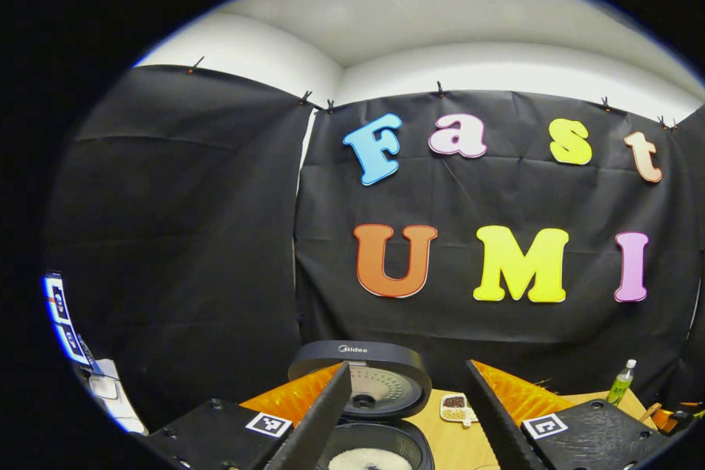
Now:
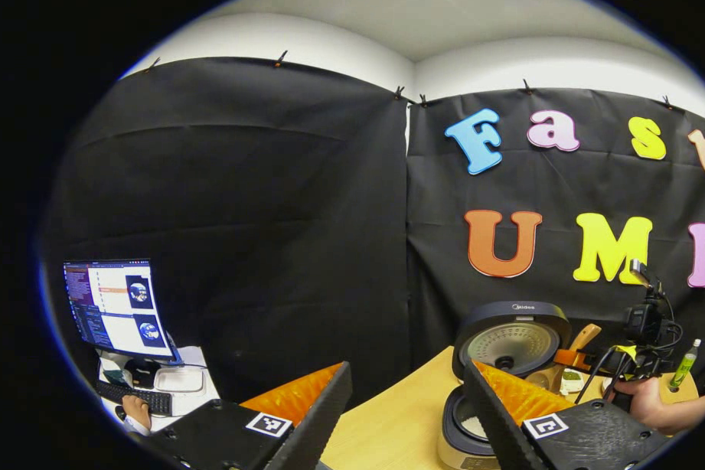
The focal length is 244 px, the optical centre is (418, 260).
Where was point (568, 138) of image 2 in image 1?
[474, 144]
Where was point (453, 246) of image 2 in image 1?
[342, 264]
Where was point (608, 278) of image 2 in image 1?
[515, 296]
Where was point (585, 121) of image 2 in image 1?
[498, 124]
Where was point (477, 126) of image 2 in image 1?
[376, 133]
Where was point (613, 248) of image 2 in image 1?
[520, 263]
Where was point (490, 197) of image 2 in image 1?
[382, 210]
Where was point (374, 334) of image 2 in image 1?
[266, 357]
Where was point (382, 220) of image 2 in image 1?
[268, 235]
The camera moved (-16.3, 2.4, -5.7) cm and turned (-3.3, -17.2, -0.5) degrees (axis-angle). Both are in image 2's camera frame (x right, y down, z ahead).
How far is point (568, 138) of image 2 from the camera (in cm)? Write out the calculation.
Match in image 1: (474, 144)
Lens distortion: too large to triangulate
Depth ≈ 73.3 cm
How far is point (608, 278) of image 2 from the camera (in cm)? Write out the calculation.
Match in image 1: (515, 296)
Lens distortion: too large to triangulate
Depth ≈ 71.4 cm
